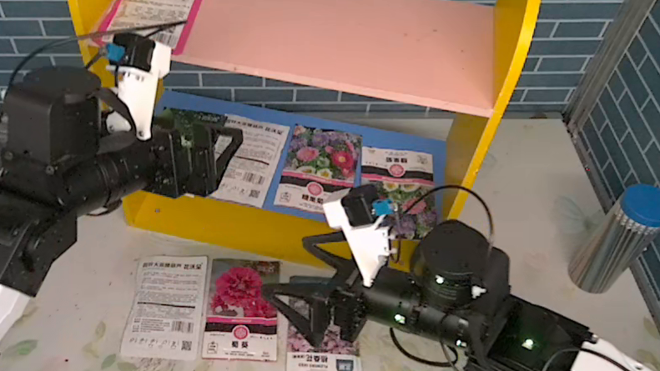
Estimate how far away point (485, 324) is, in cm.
52.3
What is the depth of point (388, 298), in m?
0.59
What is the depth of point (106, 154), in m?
0.53
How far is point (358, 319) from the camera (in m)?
0.60
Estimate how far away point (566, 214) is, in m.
1.09
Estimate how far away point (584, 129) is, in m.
1.27
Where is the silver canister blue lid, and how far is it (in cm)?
(608, 258), 92.1 cm
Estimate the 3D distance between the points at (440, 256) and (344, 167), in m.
0.45
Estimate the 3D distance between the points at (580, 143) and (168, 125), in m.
0.97
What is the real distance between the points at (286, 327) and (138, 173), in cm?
48.6
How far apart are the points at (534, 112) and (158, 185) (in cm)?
97.3
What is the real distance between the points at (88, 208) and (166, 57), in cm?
15.8
